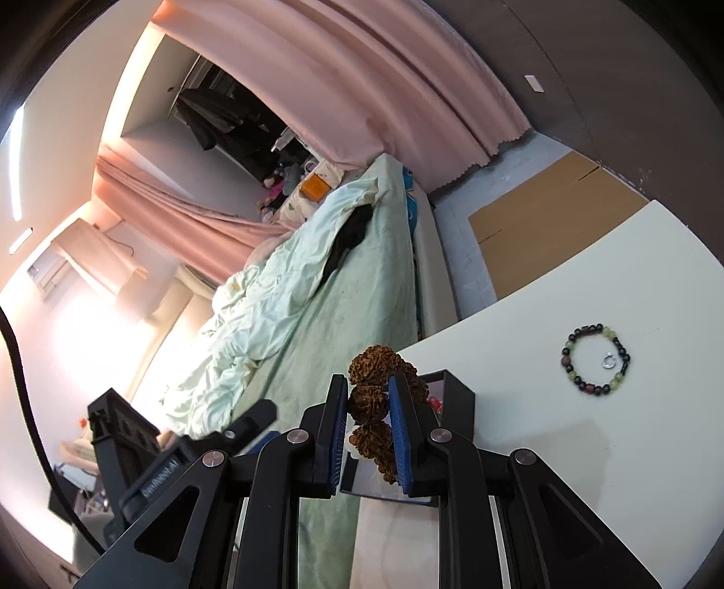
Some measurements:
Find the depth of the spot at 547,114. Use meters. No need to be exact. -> 0.84 meters
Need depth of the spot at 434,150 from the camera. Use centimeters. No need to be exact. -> 132 centimeters
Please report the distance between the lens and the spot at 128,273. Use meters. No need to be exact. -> 1.73 meters
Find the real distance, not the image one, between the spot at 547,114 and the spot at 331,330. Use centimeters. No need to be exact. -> 135 centimeters
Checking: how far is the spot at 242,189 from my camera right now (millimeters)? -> 2141 millimeters
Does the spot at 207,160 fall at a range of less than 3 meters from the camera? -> yep
